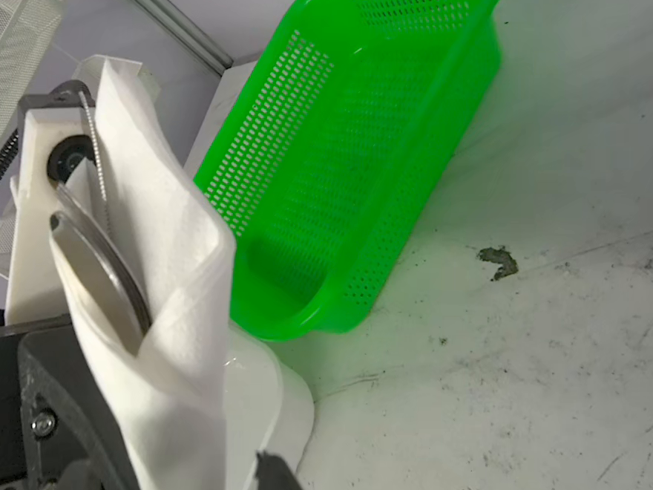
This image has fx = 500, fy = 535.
What is the distance between the camera and the surface at (107, 110) in centimeters?
about 12.4 centimetres
The surface at (636, 234) and the utensils @ (102, 268): which of them is farther from the lens?
the surface at (636, 234)
The surface at (107, 110) to the utensils @ (102, 268), how far in centimeters?
about 4.2 centimetres
Based on this photo, what's the distance between the surface at (252, 264) and the surface at (280, 330) in centimeters?
about 20.0 centimetres
Does the gap between the lens and the surface at (416, 332) exceed 27 centimetres?
yes
